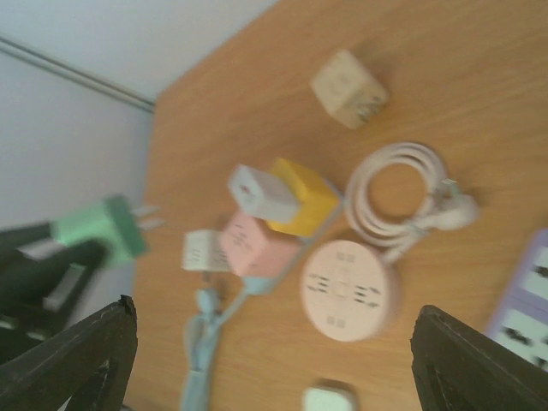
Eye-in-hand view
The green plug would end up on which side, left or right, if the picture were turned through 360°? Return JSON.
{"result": "left"}
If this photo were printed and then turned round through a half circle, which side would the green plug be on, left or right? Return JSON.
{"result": "right"}
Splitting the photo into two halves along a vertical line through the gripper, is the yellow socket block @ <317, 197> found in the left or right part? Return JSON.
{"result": "right"}
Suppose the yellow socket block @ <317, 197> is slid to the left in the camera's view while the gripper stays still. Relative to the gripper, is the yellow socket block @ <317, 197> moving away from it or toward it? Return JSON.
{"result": "toward it"}
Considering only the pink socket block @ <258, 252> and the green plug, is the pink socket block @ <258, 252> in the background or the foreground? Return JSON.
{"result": "the background"}
